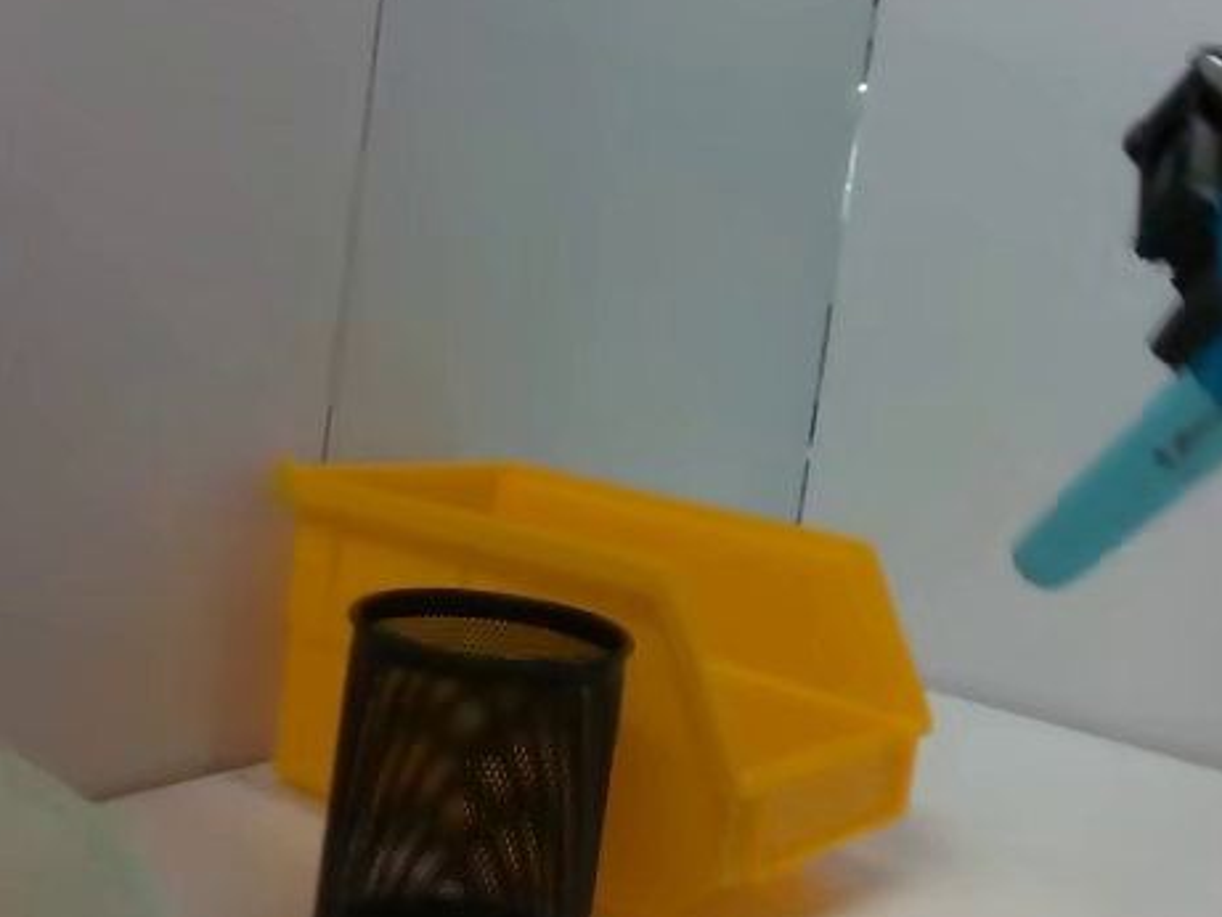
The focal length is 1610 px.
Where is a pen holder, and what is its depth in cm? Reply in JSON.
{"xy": [462, 801], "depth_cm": 43.4}
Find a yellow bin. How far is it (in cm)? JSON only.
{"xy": [687, 685], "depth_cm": 49.6}
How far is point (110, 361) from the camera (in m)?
0.56
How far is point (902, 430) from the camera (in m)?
0.94
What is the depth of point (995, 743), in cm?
82.8
